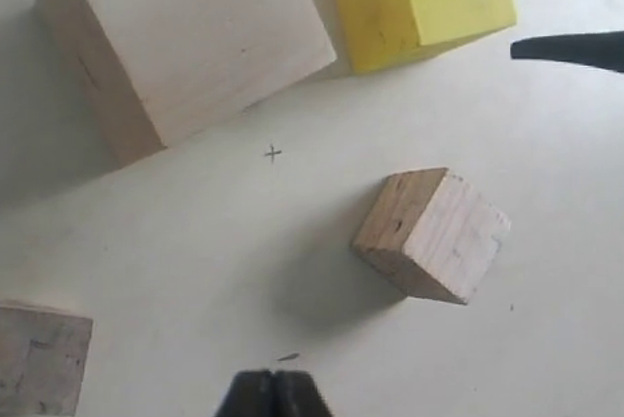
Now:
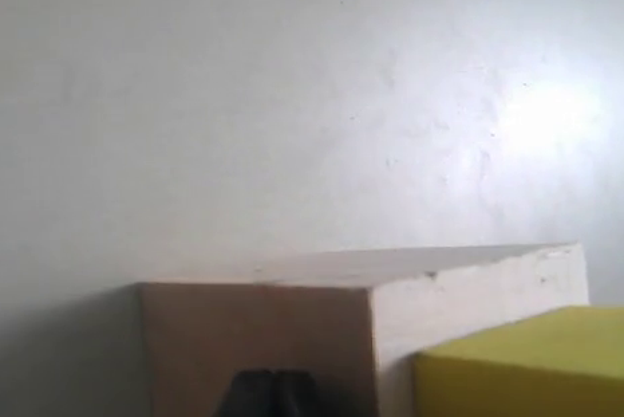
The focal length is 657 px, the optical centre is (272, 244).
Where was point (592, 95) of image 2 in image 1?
out of view
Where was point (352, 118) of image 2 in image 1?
out of view
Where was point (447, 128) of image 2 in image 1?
out of view
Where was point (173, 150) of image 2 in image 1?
out of view
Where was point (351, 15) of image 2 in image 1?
out of view
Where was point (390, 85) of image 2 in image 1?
out of view
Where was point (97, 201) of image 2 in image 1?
out of view
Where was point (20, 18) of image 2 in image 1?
out of view
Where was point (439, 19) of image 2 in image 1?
out of view
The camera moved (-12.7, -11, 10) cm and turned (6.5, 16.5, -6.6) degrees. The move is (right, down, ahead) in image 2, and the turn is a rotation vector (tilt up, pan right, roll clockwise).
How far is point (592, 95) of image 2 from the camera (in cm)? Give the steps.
In image 1: out of view, so can't triangulate
Depth ≈ 33.4 cm
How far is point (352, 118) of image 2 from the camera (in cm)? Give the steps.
In image 1: out of view, so can't triangulate
Depth ≈ 22.1 cm
